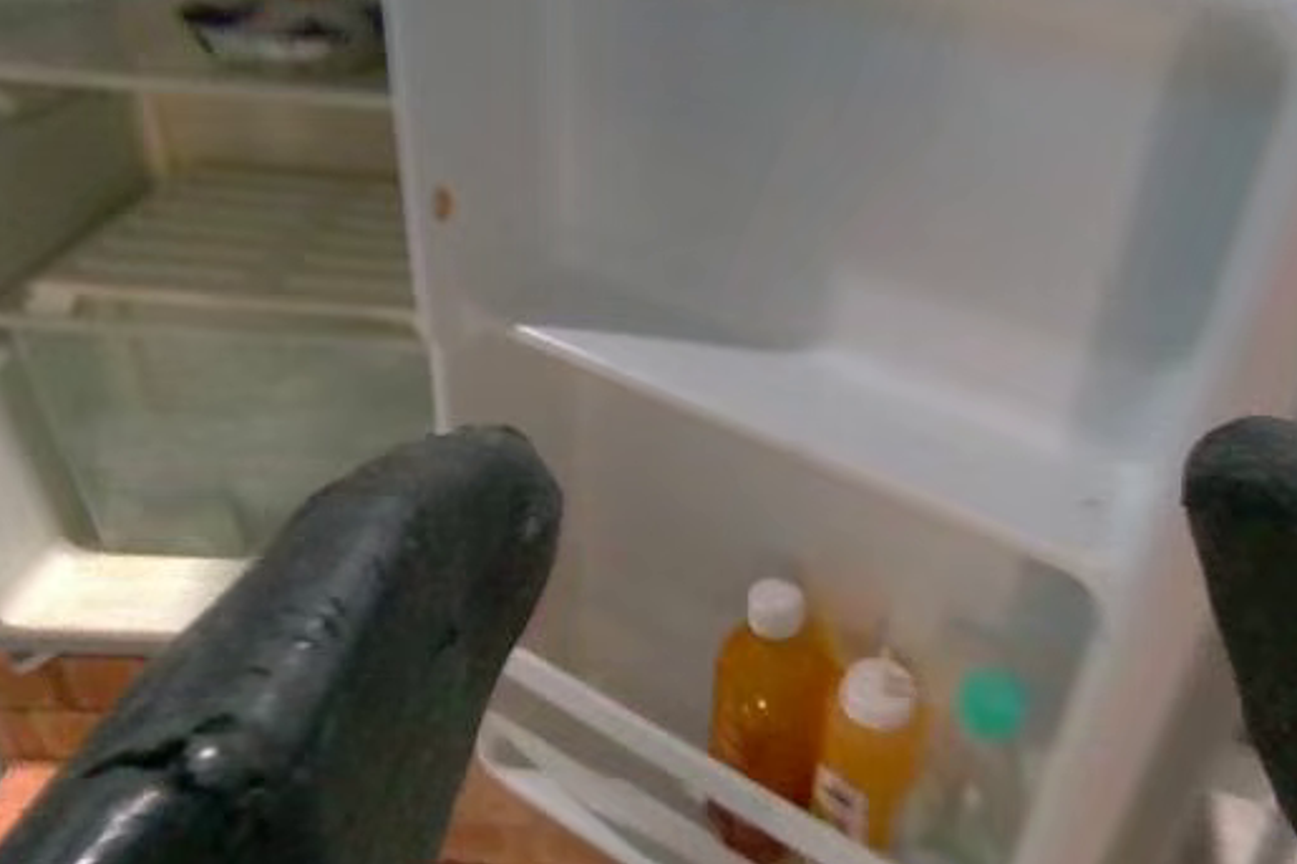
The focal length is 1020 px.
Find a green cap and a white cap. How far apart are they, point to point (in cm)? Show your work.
Green cap: pixel (993, 704), depth ≈ 47.2 cm
White cap: pixel (880, 691), depth ≈ 51.8 cm
Offset in the image plane ≈ 4.9 cm
Depth offset = 51.8 − 47.2 = 4.6 cm
Distance = √(offset in the image plane² + depth offset²) = √(4.9² + 4.6²) = 6.7 cm
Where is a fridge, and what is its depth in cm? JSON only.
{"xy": [1154, 124], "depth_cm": 31.1}
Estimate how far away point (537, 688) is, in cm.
59.8
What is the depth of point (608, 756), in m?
0.596
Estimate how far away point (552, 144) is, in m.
0.462
